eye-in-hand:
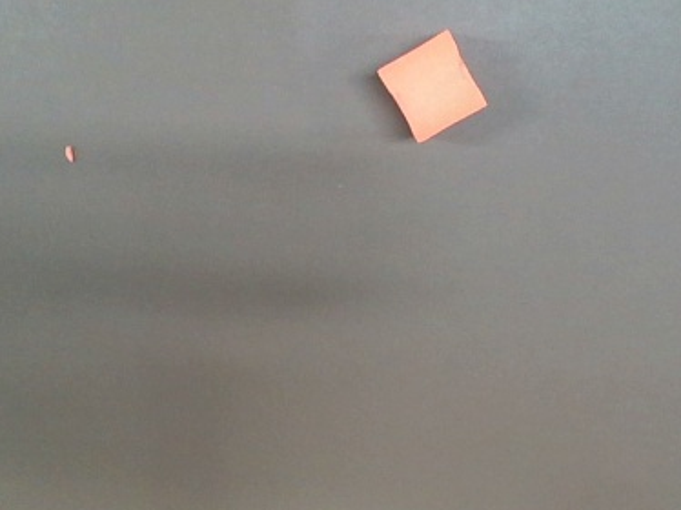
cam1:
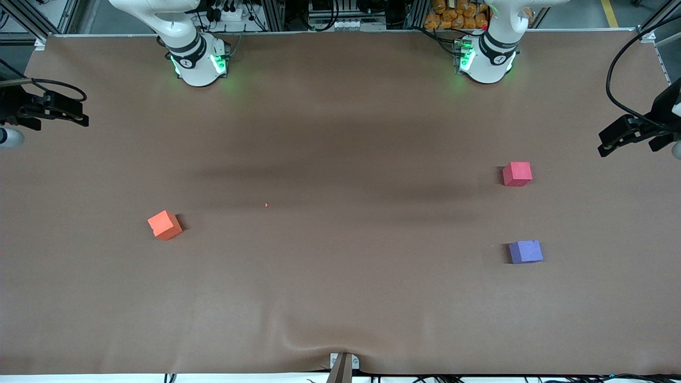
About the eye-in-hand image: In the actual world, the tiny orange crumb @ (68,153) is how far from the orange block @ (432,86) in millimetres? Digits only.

314

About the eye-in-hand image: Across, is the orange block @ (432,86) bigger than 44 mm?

Yes

